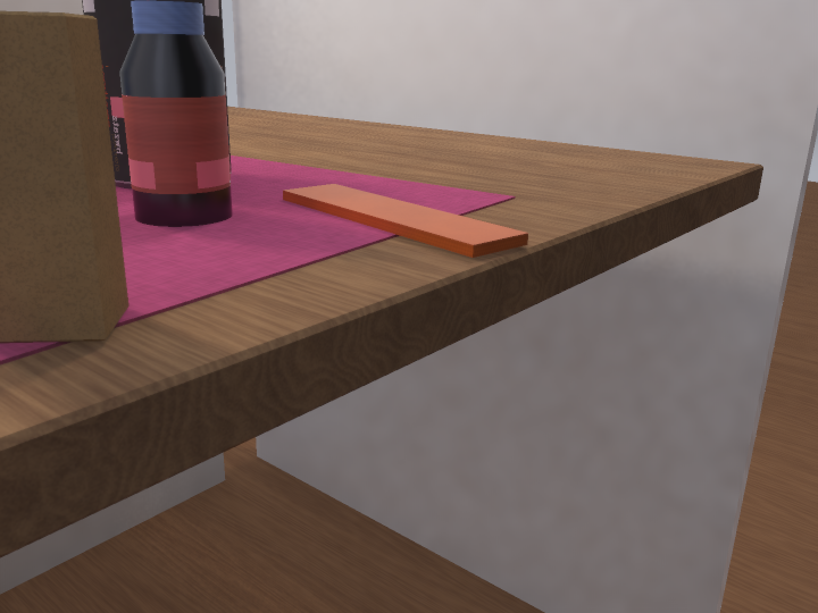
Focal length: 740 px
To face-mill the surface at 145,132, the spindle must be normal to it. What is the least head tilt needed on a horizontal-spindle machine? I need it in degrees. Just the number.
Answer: 0
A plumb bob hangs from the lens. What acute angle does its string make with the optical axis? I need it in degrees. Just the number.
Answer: 70
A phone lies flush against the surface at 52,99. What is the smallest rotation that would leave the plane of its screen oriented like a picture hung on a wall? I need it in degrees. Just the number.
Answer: 0
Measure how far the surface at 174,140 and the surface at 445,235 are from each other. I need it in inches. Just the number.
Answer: 5.0
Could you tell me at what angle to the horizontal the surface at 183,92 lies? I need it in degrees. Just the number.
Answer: 89
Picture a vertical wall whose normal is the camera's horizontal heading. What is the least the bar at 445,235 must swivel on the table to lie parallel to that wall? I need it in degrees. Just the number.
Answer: 49
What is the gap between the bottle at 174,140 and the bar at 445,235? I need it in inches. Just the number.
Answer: 1.4
